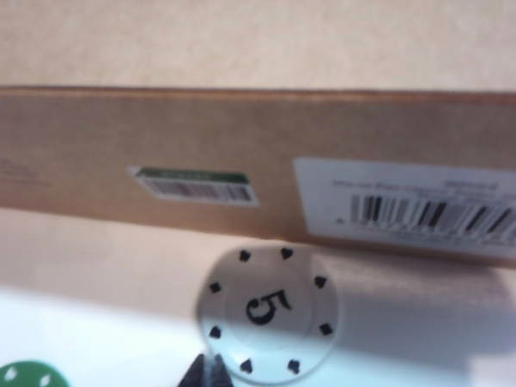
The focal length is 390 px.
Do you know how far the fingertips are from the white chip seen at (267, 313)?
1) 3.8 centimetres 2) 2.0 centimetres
2
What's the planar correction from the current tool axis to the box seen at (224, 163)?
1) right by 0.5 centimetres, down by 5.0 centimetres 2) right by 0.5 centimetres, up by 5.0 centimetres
2
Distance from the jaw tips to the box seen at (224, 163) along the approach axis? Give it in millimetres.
5 millimetres
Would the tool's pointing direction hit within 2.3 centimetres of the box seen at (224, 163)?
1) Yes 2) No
2
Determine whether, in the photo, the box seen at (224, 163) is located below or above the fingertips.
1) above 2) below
1
